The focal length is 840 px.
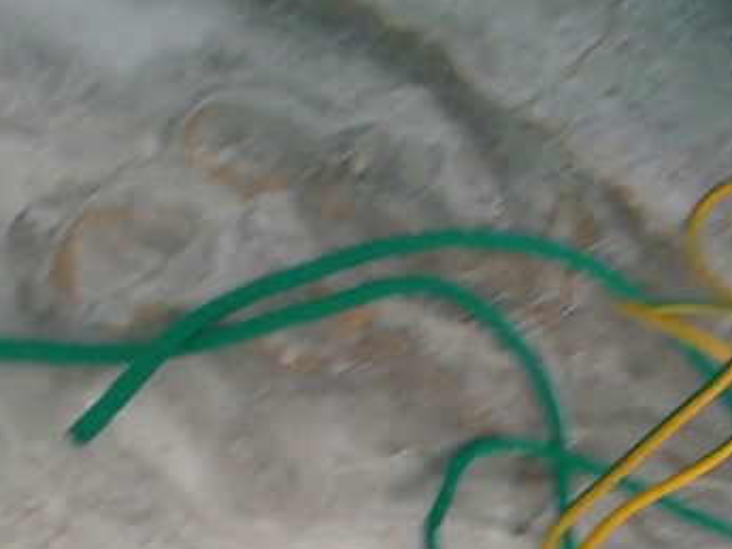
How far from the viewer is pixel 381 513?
0.139m

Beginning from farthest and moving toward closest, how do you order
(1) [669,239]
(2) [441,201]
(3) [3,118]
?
(1) [669,239], (2) [441,201], (3) [3,118]

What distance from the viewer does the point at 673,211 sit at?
16.8cm

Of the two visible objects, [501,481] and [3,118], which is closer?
[3,118]

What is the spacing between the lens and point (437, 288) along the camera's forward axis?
0.473ft

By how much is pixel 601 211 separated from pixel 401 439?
0.059 m

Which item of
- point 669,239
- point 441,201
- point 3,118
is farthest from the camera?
point 669,239

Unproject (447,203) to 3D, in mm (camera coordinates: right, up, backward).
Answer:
(14, 12, -146)

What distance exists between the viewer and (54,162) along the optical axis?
0.118 metres

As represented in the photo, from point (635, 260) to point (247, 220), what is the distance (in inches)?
3.11

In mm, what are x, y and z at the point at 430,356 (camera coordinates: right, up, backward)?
(11, -14, -144)

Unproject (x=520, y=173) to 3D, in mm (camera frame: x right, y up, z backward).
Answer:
(28, 18, -152)

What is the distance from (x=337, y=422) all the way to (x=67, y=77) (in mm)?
66

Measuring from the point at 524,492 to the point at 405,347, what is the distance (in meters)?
0.037

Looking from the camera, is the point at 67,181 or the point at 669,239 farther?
the point at 669,239

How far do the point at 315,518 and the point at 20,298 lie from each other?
57 millimetres

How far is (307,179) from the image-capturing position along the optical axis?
13.4 centimetres

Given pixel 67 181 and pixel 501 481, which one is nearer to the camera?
pixel 67 181

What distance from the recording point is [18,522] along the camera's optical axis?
11.4 cm

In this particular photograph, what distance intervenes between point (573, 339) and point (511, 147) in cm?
3.8

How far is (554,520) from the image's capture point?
0.154 m

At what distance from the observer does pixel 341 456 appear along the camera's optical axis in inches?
5.35

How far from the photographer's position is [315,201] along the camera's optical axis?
0.443 ft
